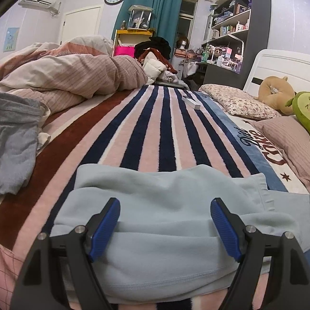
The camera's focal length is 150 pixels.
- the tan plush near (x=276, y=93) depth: 24.1 inches.
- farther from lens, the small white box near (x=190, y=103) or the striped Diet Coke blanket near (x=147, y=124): The small white box.
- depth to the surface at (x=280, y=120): 16.9 inches.
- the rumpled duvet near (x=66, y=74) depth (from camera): 14.5 inches.
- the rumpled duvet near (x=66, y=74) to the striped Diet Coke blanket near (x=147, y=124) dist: 13.2 inches.
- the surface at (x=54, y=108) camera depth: 14.5 inches.
